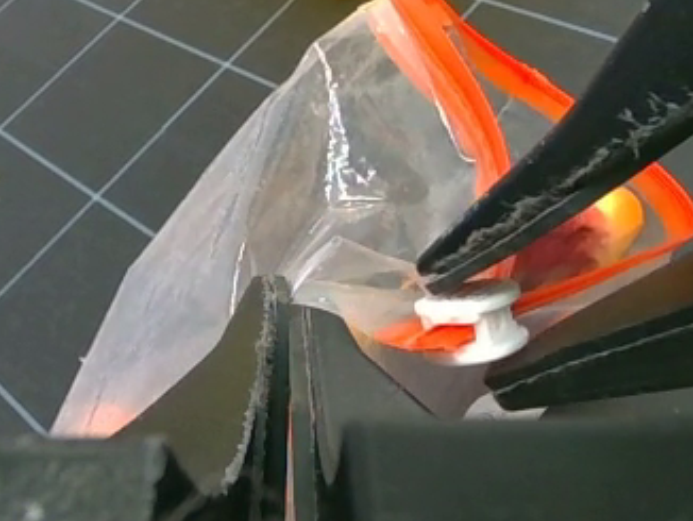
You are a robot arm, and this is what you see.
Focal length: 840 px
Checking point (5, 7) against point (500, 230), the farther from the camera turns out to be point (5, 7).
Looking at point (353, 271) and point (183, 77), what sits nearer the lens is point (353, 271).
Comparing how far point (496, 203) and point (300, 171) are from the camera, the nearer is point (496, 203).
By my estimate, point (58, 160) is 473mm from the camera.
The estimated distance from point (353, 271) to point (500, 230) is 41mm.
Straight-line distance, point (183, 77) to point (496, 203): 408mm.
In the real scene, point (5, 7) and point (58, 160) are separated by 183mm, point to point.
